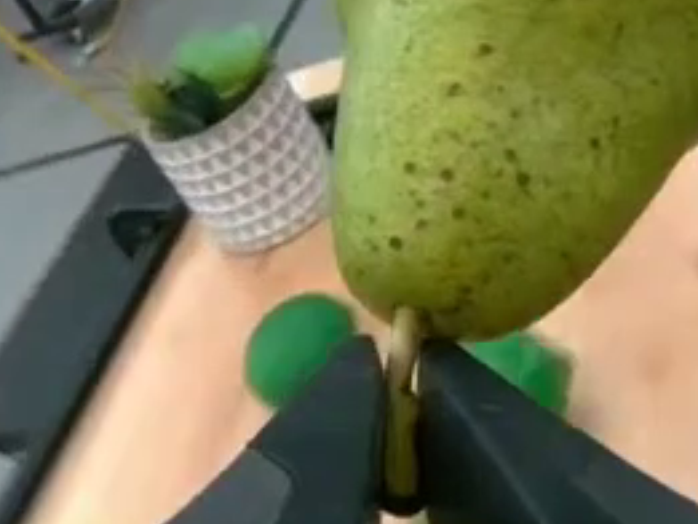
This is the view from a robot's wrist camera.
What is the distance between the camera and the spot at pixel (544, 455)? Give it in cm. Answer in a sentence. In this image, the depth of the spot at pixel (544, 455) is roughly 7.4cm.
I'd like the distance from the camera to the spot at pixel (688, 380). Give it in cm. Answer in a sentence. The range from the camera to the spot at pixel (688, 380) is 47.8cm.
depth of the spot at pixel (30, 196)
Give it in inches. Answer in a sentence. From the viewpoint of this photo, the spot at pixel (30, 196) is 134.8in away.
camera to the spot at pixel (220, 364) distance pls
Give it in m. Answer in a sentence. The camera is separated from the spot at pixel (220, 364) by 0.668m.
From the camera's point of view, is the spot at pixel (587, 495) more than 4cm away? Yes.
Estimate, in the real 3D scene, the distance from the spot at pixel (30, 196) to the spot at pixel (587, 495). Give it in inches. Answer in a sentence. As the crow flies, the spot at pixel (30, 196) to the spot at pixel (587, 495) is 142.2in.
